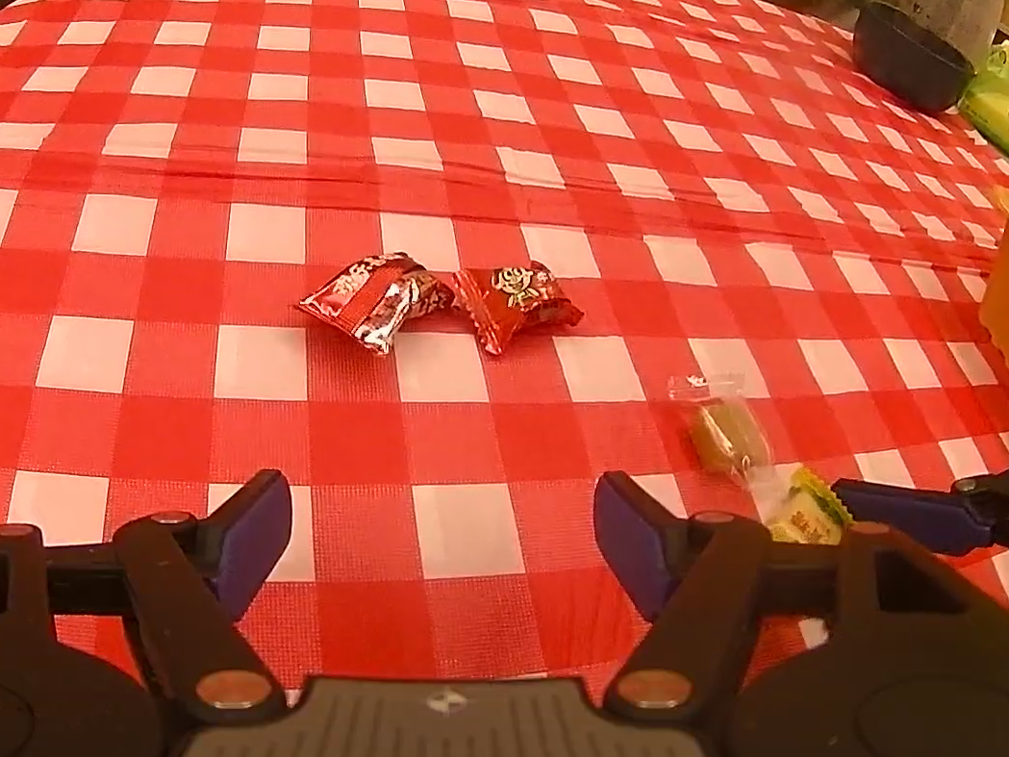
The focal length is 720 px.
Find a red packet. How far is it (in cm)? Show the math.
Location: (509, 297)
Endpoints: (470, 316), (557, 282)
Size in the image = sqrt((557 - 470)^2 + (316 - 282)^2) = 93 px
True size: about 3.1 cm
Distance from the camera = focal length * true size / size in the image = 720 * 3.1 / 93 = 24.0 cm
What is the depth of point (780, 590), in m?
0.085
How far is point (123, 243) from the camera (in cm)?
23.2
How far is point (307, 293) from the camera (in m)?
0.234
